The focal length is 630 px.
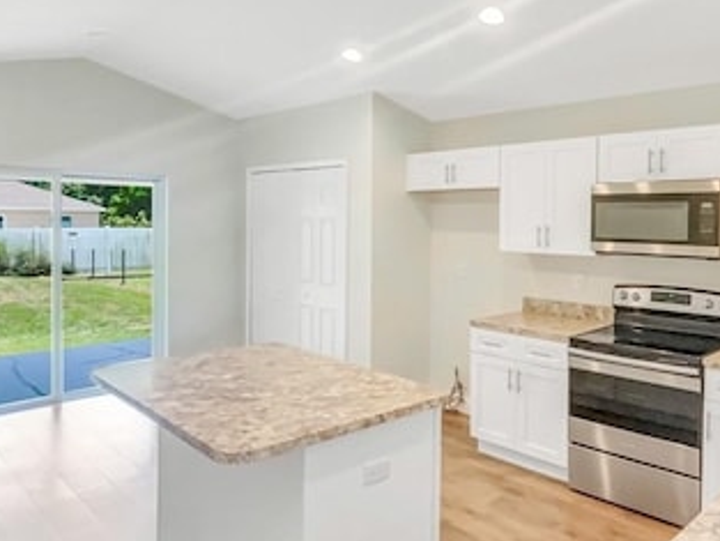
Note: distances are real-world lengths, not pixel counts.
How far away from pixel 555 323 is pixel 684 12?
82.1 inches

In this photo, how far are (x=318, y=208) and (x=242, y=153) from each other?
59.8 inches

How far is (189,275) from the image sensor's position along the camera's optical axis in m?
6.44

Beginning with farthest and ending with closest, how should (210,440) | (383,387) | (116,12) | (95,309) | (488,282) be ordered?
1. (95,309)
2. (488,282)
3. (116,12)
4. (383,387)
5. (210,440)

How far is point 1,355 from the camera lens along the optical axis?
5.93 m

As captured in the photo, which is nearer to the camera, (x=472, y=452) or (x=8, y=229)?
(x=472, y=452)

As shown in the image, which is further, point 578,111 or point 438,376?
point 438,376

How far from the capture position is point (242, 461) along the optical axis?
6.32 ft

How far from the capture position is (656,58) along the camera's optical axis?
3.40m

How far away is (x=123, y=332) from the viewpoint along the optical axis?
6.49 metres

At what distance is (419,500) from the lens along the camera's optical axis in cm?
251

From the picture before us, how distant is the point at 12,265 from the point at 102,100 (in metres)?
1.60

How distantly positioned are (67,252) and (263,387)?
3.99m

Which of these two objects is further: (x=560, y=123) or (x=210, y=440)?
(x=560, y=123)

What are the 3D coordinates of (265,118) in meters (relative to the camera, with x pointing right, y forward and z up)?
(-0.87, 6.14, 1.48)

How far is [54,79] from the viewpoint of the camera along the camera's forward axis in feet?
18.2

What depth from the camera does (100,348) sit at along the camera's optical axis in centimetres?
638

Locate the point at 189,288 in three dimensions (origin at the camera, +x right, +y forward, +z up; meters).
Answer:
(-1.62, 6.45, -0.15)

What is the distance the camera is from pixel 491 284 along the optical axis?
192 inches

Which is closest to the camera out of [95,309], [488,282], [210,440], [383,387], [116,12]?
[210,440]

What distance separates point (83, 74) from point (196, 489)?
4238 millimetres

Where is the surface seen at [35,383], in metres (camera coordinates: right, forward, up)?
(-2.80, 6.03, -0.96)

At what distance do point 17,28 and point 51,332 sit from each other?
2.68 metres
